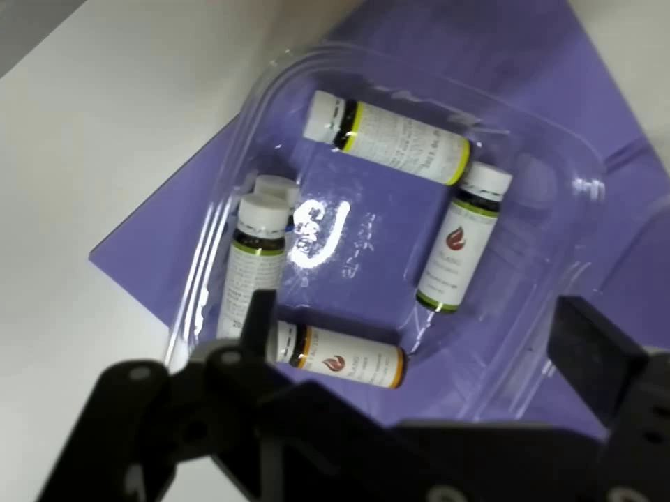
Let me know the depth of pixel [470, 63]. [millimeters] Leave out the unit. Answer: 248
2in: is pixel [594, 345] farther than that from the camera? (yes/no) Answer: yes
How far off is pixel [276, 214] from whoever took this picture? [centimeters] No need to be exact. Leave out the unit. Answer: 22
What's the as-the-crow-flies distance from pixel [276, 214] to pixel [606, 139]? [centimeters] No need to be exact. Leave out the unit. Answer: 18
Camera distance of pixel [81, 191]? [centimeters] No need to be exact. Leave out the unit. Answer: 25
